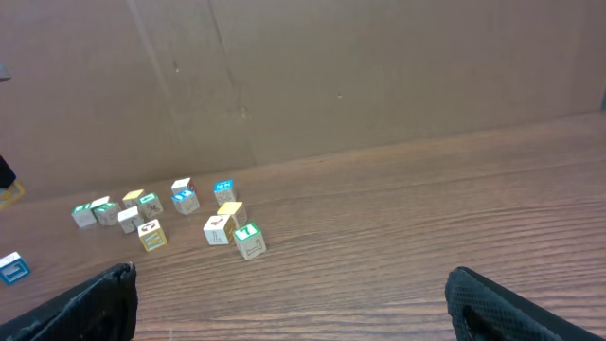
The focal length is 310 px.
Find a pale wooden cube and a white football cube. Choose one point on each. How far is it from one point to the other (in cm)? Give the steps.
Pale wooden cube: pixel (251, 246), depth ≈ 38.6 cm
White football cube: pixel (184, 199), depth ≈ 51.7 cm
Gap in the image plane ≈ 14.2 cm
Depth gap = 51.7 - 38.6 = 13.1 cm
Total distance = √(gap in the image plane² + depth gap²) = √(14.2² + 13.1²) = 19.3 cm
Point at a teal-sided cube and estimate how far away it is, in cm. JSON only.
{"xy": [15, 270], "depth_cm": 44.7}
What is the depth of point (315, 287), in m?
0.327
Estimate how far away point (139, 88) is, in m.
0.604
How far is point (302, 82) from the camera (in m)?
0.574
